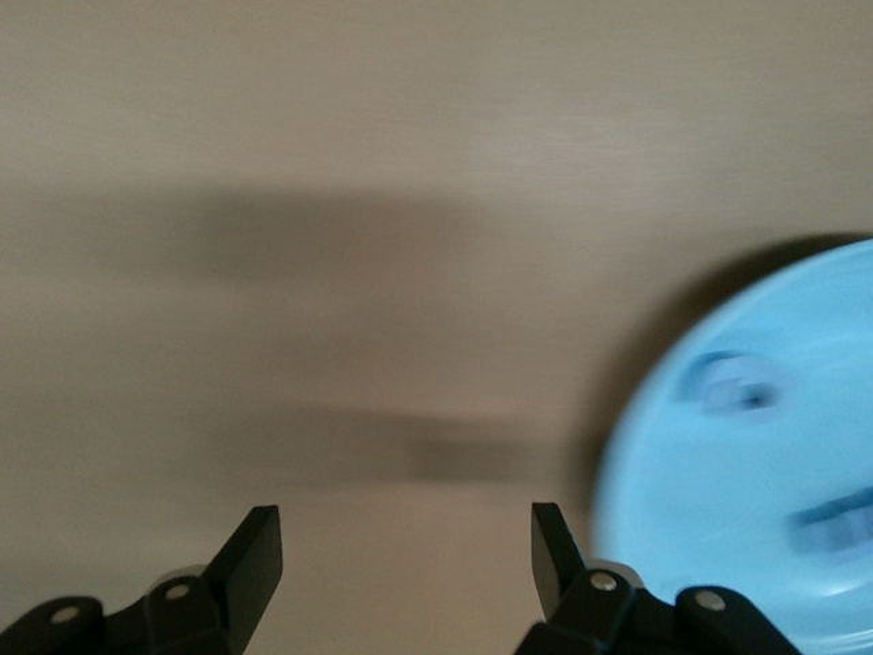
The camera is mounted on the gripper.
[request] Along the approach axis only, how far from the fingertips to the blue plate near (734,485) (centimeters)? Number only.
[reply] 4.2
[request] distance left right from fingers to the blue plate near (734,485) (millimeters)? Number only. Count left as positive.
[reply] -128
